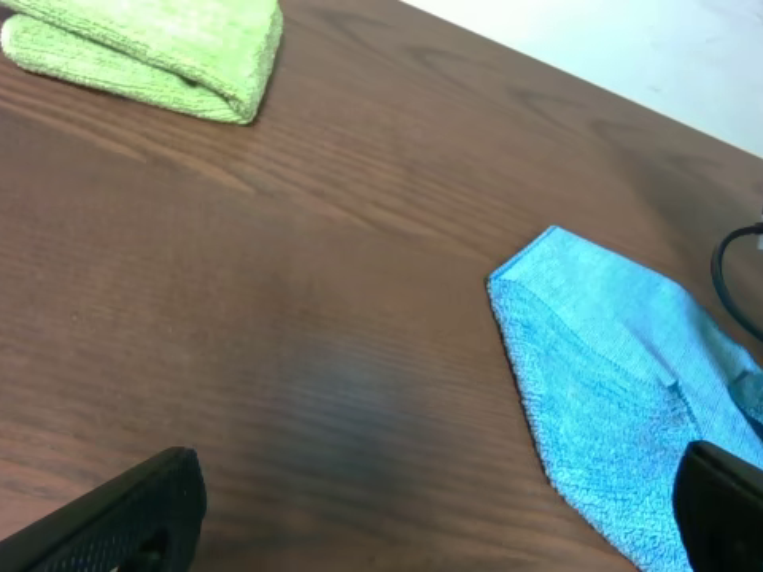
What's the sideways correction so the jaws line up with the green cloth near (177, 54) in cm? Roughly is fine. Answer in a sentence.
To be in line with the green cloth near (177, 54), the fingertips should slide 15 cm to the left.
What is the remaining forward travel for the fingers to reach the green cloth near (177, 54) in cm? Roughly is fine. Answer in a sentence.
Counting only the direction the gripper points, the green cloth near (177, 54) is ahead of the jaw tips by 25 cm.
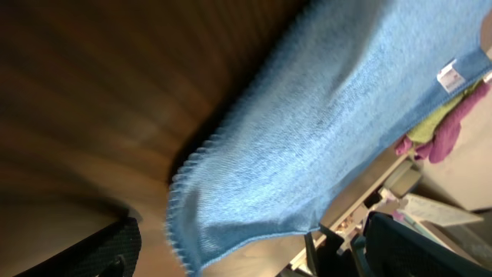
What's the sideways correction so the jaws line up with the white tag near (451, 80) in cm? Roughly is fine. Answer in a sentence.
To be in line with the white tag near (451, 80), the fingertips should slide 24 cm to the right.
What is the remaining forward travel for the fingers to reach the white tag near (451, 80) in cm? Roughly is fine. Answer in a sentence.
Counting only the direction the gripper points, the white tag near (451, 80) is ahead of the jaw tips by 22 cm.
